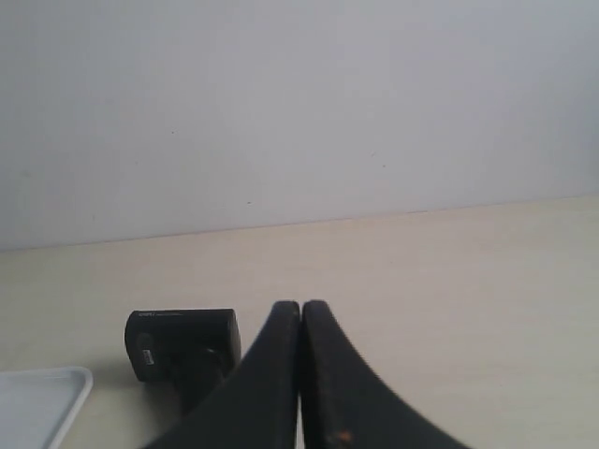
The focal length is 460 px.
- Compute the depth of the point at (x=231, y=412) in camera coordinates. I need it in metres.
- 0.069 metres
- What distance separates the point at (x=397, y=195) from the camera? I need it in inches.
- 27.5 inches
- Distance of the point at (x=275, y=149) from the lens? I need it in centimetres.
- 67.6 centimetres
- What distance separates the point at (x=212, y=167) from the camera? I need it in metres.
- 0.694 metres
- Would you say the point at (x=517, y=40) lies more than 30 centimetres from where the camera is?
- Yes
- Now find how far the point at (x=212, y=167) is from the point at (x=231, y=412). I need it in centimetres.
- 64.3 centimetres
